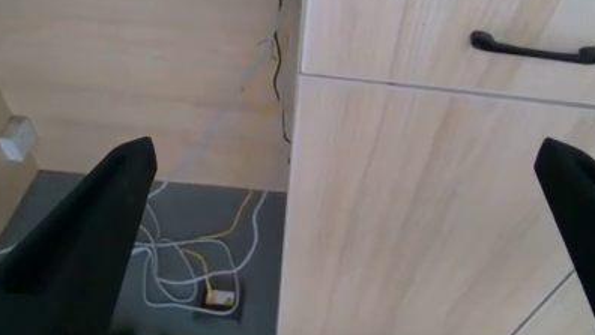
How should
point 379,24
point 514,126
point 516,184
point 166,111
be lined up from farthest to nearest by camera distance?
point 166,111, point 516,184, point 514,126, point 379,24

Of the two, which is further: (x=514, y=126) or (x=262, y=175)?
(x=262, y=175)

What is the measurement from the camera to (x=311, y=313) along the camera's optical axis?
874 millimetres

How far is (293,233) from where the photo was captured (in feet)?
2.29

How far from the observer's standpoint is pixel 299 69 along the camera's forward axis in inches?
19.30

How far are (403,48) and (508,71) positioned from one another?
104 millimetres

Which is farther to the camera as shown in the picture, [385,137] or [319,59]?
[385,137]

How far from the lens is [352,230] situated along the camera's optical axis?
680mm

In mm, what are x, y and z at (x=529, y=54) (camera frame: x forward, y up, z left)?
(434, 100, -207)

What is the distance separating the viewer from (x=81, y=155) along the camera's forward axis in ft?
4.26

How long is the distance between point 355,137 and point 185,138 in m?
0.75

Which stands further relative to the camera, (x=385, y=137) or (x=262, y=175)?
(x=262, y=175)

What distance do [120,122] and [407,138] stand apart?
853 millimetres

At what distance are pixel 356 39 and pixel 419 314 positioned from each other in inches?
22.05

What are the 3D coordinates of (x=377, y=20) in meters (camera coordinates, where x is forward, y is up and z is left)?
(0.440, 0.131, -0.073)

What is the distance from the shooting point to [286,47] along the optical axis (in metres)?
0.99

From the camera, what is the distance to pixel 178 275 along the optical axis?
117.5 cm

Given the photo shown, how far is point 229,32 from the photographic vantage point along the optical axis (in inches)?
38.68

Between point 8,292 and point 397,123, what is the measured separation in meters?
0.48

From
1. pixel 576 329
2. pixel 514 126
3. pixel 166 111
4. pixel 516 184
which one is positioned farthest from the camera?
pixel 166 111

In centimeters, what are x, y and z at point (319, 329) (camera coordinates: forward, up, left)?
(92.5, -30.3, -4.3)

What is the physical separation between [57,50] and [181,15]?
0.30 m

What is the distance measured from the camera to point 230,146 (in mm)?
1217
